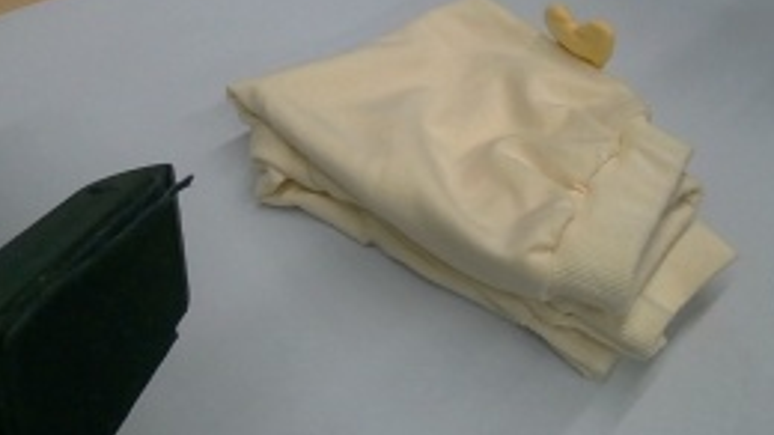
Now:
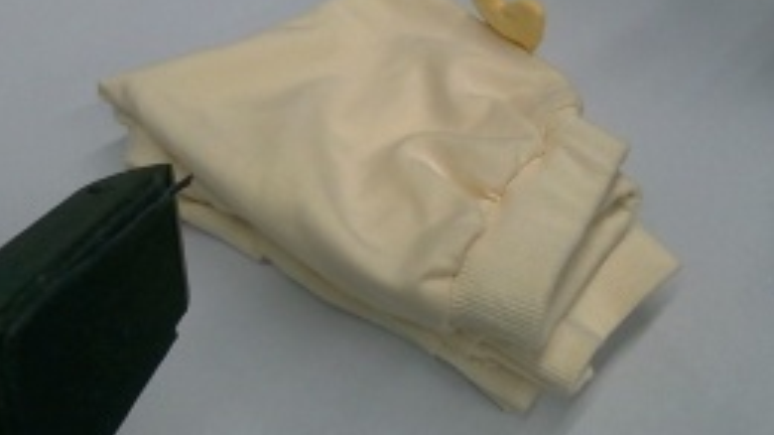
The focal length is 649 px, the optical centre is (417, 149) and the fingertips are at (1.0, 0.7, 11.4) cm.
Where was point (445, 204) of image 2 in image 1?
[539, 193]
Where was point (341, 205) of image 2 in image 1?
[450, 193]
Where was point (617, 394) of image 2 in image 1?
[682, 367]
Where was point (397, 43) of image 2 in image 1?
[478, 58]
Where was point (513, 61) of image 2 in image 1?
[584, 75]
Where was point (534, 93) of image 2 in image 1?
[606, 103]
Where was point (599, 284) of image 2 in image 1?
[667, 268]
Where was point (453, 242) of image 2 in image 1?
[552, 223]
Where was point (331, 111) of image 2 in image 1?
[426, 116]
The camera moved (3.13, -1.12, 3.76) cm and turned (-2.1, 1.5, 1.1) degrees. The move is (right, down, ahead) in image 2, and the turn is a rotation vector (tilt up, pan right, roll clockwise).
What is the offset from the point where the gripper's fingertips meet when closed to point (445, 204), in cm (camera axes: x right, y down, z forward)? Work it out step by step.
Match in image 1: (539, 193)
Lens distortion: small
With the camera's turn undone = (539, 193) rotated by (2.1, -1.5, -1.1) degrees = (522, 167)
Shift in x = 522 - 445 = 77 px
Pixels from centre = 522 - 417 = 105 px
Depth = (focal length * move right - pixels from centre * move ahead) / shift = (649 * 3.13 - 105 * 3.76) / 77 = (2031.37 - 394.8) / 77 = 1636.57 / 77 = 21.3 cm
Right of the camera = (x - centre x) * depth / focal length = (445 - 417) * 21.3 / 649 = 0.9 cm
Down from the camera = (y - centre y) * depth / focal length = (204 - 149) * 21.3 / 649 = 1.8 cm
From the fingertips = (right, down, depth) - fingertips = (0.9, 1.8, 21.3) - (1.0, 0.7, 11.4) = (-0.1, 1.1, 9.9) cm
Would closing now pinch that exact spot? no
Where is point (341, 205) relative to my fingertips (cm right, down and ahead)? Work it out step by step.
Match in image 1: (450, 193)
Lens distortion: small
With the camera's turn undone = (450, 193) rotated by (2.1, -1.5, -1.1) degrees = (434, 169)
Shift in x = 434 - 341 = 93 px
Pixels from centre = 434 - 417 = 17 px
Depth = (focal length * move right - pixels from centre * move ahead) / shift = (649 * 3.13 - 17 * 3.76) / 93 = (2031.37 - 63.92) / 93 = 1967.45 / 93 = 21.2 cm
Right of the camera = (x - centre x) * depth / focal length = (341 - 417) * 21.2 / 649 = -2.5 cm
Down from the camera = (y - centre y) * depth / focal length = (205 - 149) * 21.2 / 649 = 1.8 cm
From the fingertips = (right, down, depth) - fingertips = (-2.5, 1.8, 21.2) - (1.0, 0.7, 11.4) = (-3.5, 1.1, 9.8) cm
Would closing now pinch that exact spot? no
